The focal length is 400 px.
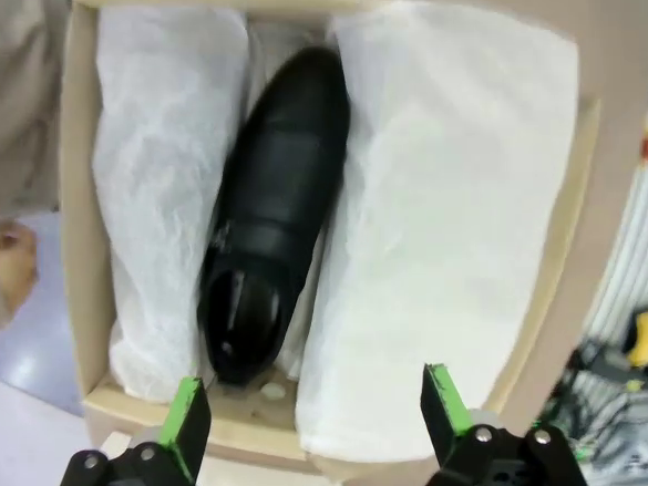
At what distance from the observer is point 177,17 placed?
0.24 meters

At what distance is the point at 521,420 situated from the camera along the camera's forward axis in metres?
0.44

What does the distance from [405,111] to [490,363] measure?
0.655 ft

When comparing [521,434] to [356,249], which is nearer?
[356,249]

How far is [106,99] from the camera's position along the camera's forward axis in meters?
0.25

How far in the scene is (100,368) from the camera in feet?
1.08

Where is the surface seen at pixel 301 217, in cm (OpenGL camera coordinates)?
(-1.6, 1.8, -29.0)

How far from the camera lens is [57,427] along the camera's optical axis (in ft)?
5.70

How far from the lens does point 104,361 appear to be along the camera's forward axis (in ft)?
1.10

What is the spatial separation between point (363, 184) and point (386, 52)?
78mm

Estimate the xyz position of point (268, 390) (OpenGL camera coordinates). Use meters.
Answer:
(-0.055, -0.145, -0.377)

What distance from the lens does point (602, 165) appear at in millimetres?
340

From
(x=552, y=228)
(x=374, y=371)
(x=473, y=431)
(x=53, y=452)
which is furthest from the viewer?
(x=53, y=452)

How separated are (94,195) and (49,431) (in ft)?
7.58

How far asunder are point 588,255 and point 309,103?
33.1 cm

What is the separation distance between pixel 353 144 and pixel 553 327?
0.33 meters

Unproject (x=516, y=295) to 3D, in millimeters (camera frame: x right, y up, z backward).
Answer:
(142, -38, -271)

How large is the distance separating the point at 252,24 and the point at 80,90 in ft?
0.50

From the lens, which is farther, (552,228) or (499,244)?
(552,228)

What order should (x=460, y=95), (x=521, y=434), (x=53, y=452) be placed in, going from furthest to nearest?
(x=53, y=452), (x=521, y=434), (x=460, y=95)

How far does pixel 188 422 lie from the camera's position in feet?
0.36

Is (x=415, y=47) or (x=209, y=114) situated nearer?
(x=415, y=47)

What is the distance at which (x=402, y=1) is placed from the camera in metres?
0.20
